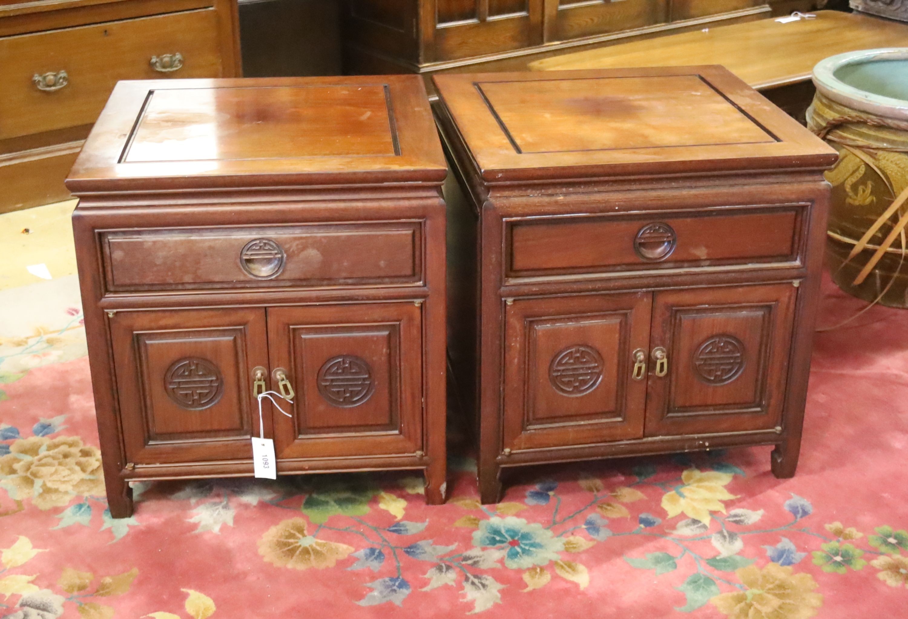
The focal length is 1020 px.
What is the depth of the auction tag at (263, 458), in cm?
178.9
